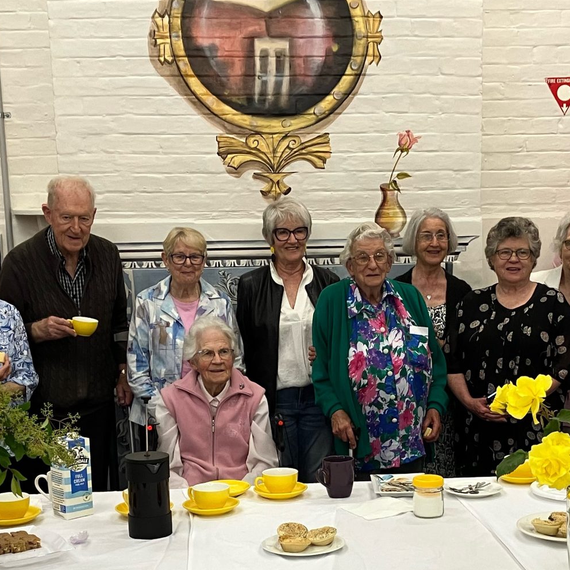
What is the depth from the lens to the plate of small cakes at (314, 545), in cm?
252.0
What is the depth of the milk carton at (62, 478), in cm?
290.4
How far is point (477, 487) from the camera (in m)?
3.08
